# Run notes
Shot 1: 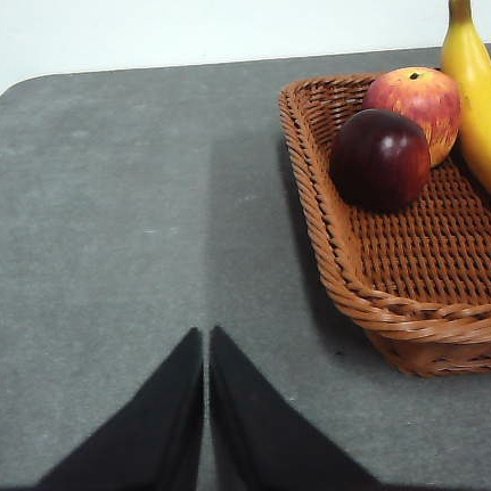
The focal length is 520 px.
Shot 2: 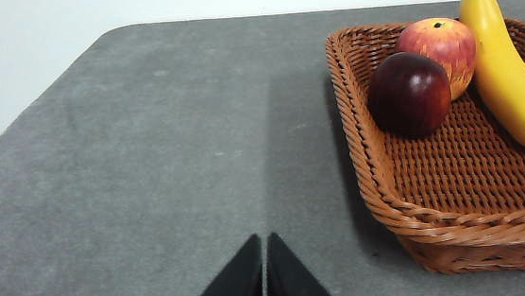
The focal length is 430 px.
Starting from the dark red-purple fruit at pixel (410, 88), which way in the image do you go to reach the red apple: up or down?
Up
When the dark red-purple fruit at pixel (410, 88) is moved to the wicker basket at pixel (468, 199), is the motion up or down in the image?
Down
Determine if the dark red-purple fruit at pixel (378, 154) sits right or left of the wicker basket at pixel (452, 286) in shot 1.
Left
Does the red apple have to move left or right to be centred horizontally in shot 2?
Left
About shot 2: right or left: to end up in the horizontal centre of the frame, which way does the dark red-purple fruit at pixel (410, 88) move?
Left
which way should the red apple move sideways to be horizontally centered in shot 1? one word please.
Left
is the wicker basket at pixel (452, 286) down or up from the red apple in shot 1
Down
